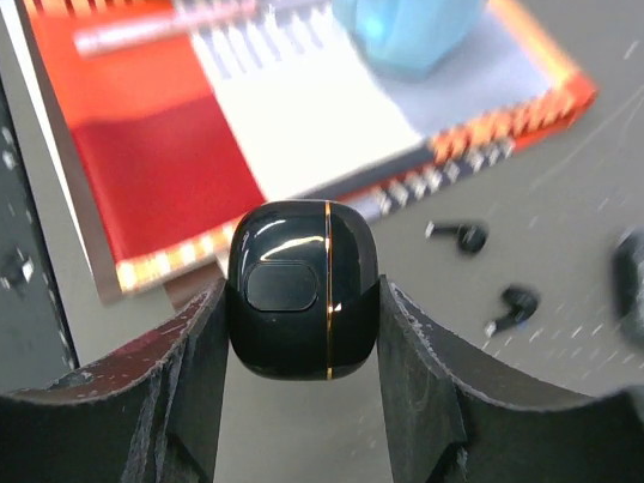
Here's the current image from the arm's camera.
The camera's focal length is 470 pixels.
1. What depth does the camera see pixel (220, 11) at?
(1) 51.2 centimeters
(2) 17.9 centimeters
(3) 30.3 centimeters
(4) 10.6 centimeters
(3) 30.3 centimeters
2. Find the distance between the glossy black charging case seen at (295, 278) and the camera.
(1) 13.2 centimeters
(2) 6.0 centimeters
(1) 13.2 centimeters
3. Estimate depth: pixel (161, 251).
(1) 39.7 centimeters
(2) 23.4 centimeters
(2) 23.4 centimeters
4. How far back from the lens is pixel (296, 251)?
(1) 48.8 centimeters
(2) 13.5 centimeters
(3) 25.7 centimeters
(2) 13.5 centimeters
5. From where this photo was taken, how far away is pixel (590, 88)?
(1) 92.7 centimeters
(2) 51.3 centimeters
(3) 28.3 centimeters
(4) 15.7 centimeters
(3) 28.3 centimeters
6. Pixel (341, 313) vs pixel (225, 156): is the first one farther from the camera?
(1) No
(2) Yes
(1) No
